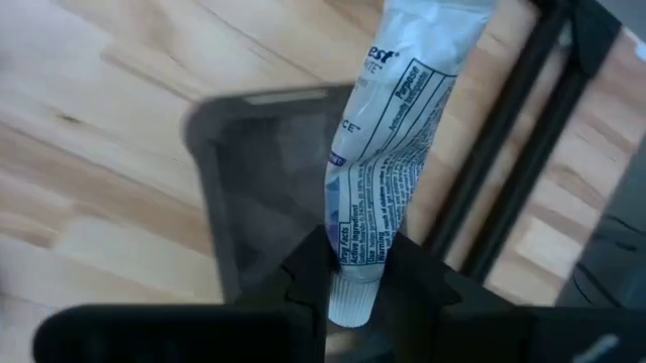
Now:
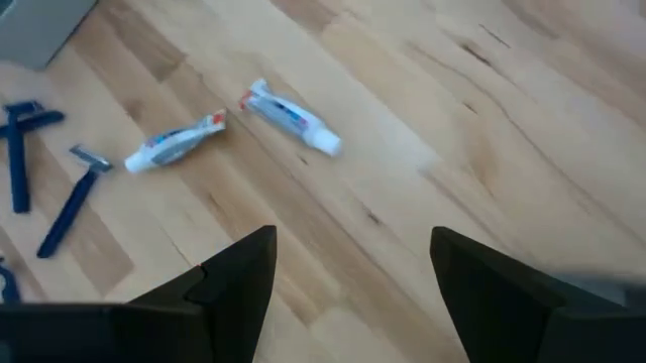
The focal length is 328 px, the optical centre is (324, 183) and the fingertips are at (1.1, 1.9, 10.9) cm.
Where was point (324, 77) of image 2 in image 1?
out of view
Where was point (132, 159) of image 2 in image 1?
out of view
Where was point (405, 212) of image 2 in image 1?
[104, 104]
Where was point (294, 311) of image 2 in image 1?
[28, 240]
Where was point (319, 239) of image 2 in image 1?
[21, 160]
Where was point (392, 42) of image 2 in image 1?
out of view
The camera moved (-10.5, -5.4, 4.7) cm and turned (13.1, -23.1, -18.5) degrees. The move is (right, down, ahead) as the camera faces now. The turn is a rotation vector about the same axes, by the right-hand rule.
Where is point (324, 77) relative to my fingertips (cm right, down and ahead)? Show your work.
In image 1: out of view, so can't triangulate
Estimated depth ≈ 28.8 cm
Right of the camera = (x − centre x) × depth / focal length = (324 − 324) × 28.8 / 328 = 0.0 cm
Down from the camera = (y − centre y) × depth / focal length = (77 − 183) × 28.8 / 328 = -9.3 cm
Offset = (right, down, depth) − fingertips = (0.0, -9.3, 28.8) − (1.1, 1.9, 10.9) = (-1.1, -11.2, 17.9) cm
Between the fingers? no
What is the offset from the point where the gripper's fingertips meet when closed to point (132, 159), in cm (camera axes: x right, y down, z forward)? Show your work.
In image 1: out of view, so can't triangulate
Estimated depth ≈ 29.3 cm
Right of the camera ≈ -17.3 cm
Down from the camera ≈ -2.1 cm
Offset = (right, down, depth) − fingertips = (-17.3, -2.1, 29.3) − (1.1, 1.9, 10.9) = (-18.4, -4.0, 18.4) cm
Between the fingers? no
